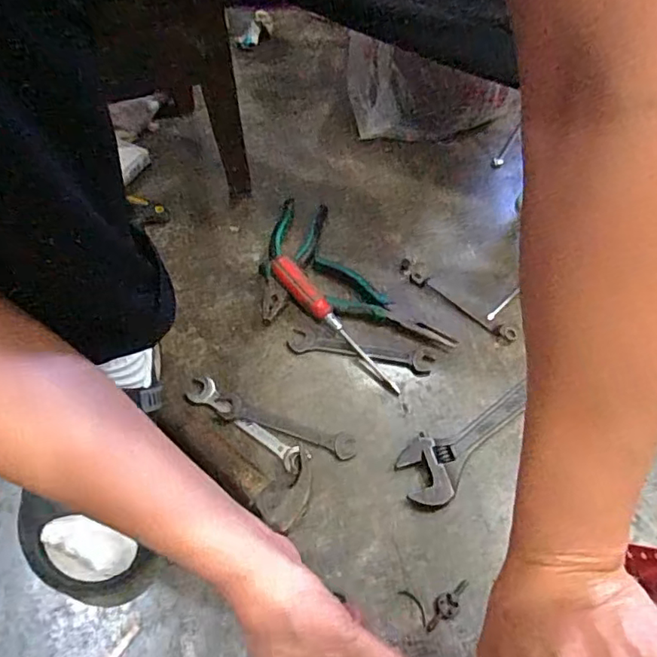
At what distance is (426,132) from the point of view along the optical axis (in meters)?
0.815

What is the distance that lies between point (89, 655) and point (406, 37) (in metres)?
0.611

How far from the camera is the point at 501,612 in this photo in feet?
1.017

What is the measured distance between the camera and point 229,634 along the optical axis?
18.55 inches

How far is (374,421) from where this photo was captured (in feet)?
1.926

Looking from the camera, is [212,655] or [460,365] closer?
[212,655]

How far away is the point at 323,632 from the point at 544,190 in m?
0.271

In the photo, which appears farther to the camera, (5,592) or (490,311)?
(490,311)

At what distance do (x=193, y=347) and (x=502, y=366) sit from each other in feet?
1.131

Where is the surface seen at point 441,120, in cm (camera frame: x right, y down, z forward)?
(16.0, -29.6, 80.2)

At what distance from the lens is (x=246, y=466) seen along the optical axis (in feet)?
1.704

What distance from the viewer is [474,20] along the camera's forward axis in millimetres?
510

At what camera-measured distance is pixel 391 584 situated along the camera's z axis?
50.2 cm

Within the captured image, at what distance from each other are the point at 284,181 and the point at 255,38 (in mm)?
319

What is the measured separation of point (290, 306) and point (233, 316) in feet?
0.219

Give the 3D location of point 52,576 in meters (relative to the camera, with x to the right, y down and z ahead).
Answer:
(-0.226, 0.202, 0.462)

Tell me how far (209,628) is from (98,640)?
0.294 ft

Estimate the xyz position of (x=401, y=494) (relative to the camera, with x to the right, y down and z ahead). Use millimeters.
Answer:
(71, 162, 549)

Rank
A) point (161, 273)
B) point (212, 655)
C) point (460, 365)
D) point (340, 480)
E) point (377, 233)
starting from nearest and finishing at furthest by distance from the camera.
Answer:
1. point (161, 273)
2. point (212, 655)
3. point (340, 480)
4. point (460, 365)
5. point (377, 233)

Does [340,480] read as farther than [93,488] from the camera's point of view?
Yes

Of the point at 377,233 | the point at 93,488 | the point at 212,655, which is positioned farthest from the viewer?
the point at 377,233

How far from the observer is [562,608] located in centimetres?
28.9

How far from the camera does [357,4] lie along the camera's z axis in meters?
0.534
